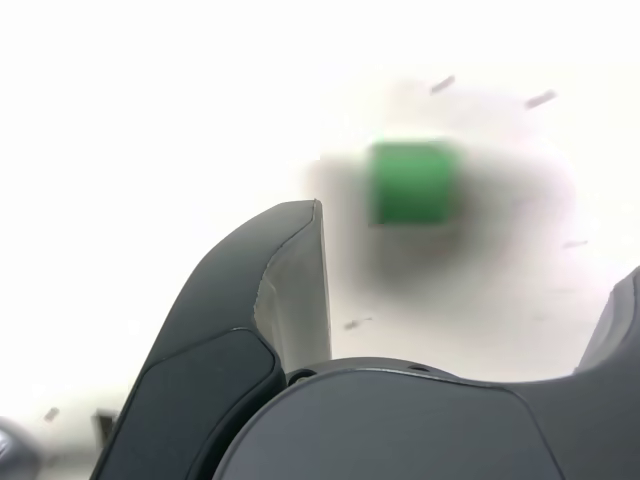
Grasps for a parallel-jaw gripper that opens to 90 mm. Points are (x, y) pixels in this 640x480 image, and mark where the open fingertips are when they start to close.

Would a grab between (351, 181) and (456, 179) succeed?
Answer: Yes

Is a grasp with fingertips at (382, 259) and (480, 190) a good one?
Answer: No

